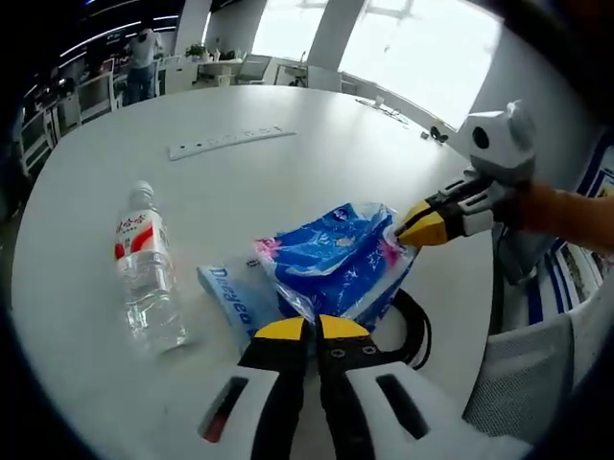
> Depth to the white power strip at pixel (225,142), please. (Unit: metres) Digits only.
0.34
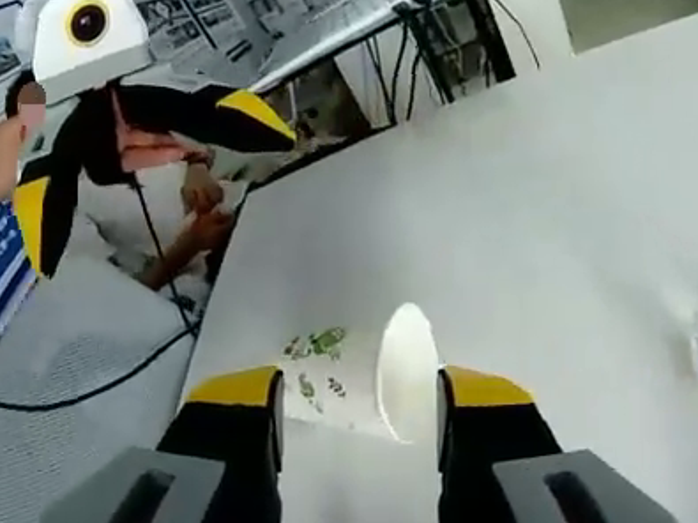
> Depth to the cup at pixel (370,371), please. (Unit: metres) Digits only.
0.16
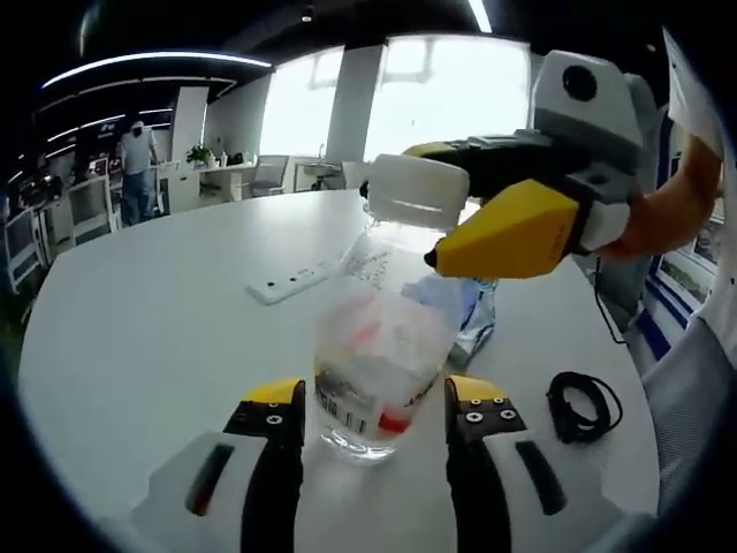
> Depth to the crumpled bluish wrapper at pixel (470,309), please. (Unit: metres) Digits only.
0.30
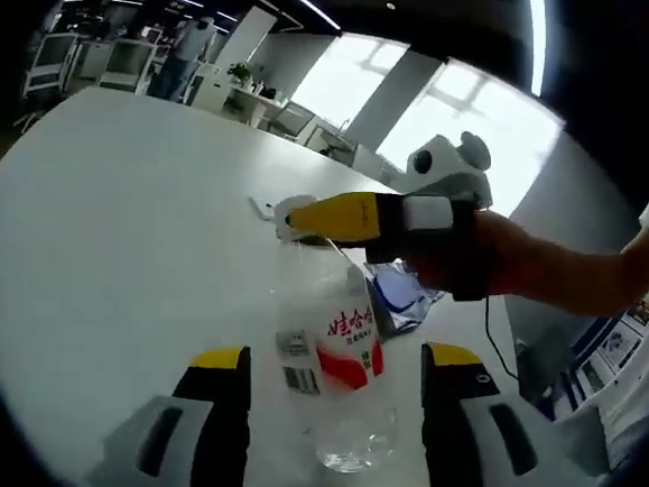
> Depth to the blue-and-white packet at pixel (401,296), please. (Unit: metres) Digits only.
0.35
